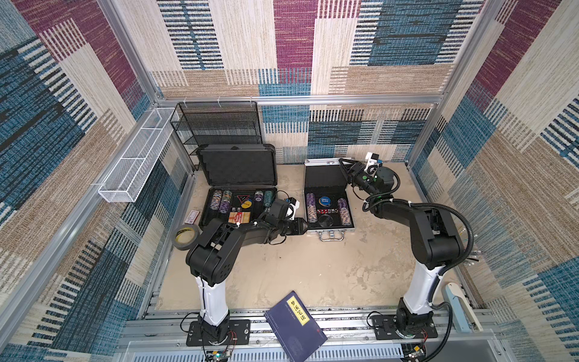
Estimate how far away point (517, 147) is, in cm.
66.5
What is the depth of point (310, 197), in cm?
105.0
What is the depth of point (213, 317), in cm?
60.9
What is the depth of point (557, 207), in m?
0.57
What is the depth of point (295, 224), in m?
0.87
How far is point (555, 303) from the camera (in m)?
0.59
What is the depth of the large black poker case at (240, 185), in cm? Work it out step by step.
Physical size: about 34.3 cm
Edge pixels: (204, 185), (277, 185)
Apparent size = 277 - 204 = 73 px
Focal length: about 230 px
Distance = focal length * physical size / apparent size = 230 * 34.3 / 73 = 108.1 cm
